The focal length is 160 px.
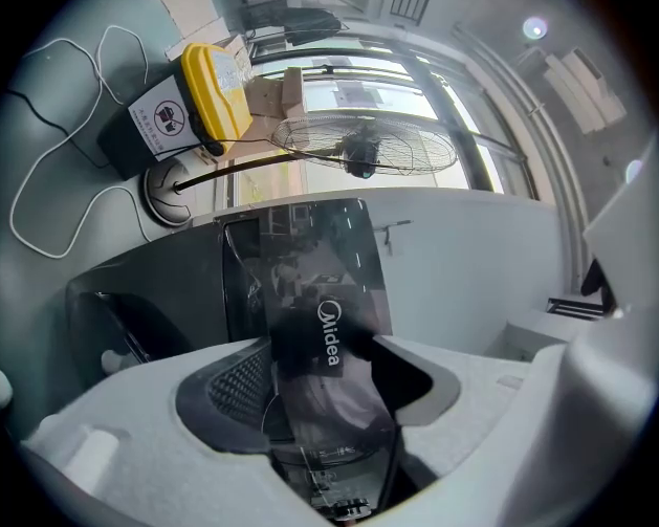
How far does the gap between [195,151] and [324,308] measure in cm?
142.0

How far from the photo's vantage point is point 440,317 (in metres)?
0.905

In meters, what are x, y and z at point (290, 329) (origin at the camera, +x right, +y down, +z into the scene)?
(-0.027, 0.046, 0.103)

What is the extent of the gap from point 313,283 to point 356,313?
0.037 meters

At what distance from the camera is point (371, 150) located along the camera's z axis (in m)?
0.600

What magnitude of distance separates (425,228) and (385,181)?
0.595 m

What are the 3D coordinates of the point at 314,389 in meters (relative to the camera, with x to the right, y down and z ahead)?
(-0.010, 0.091, 0.097)

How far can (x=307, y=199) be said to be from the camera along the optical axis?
851 millimetres

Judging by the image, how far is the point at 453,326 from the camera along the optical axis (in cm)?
91.0

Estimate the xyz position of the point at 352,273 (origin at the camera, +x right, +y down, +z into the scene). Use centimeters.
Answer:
(1.7, 0.8, 11.5)

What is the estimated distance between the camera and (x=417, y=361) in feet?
0.216

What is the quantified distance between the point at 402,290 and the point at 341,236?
902mm

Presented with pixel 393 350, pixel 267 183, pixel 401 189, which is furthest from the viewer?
pixel 267 183

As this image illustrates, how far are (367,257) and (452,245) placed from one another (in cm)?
112.8

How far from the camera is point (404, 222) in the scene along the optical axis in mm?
879

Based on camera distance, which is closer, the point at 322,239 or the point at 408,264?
the point at 322,239

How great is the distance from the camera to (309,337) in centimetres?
10.3

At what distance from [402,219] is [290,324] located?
0.966 metres

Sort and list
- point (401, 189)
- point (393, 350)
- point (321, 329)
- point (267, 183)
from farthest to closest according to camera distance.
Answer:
point (267, 183)
point (401, 189)
point (321, 329)
point (393, 350)

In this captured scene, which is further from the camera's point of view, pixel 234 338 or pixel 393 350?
pixel 234 338

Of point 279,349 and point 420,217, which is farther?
point 420,217

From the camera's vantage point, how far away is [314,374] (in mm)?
98

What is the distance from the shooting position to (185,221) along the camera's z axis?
0.767 meters
